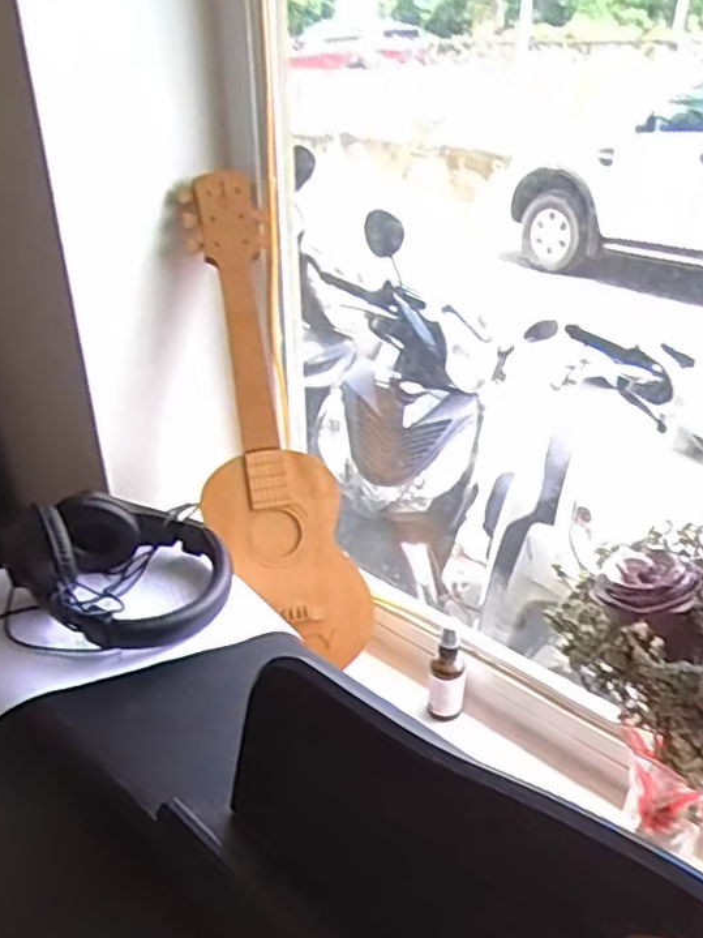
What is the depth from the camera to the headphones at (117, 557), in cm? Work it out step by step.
Opposite edges: (3, 537), (229, 596)
Actual size parallel to the image plane ≈ 21.2 cm
Size in pixels = sqrt((229 - 3)^2 + (596 - 537)^2) = 234 px
Focal length ≈ 760 px
Distance = focal length * actual size / size in pixels = 760 * 21.2 / 234 = 68.9 cm
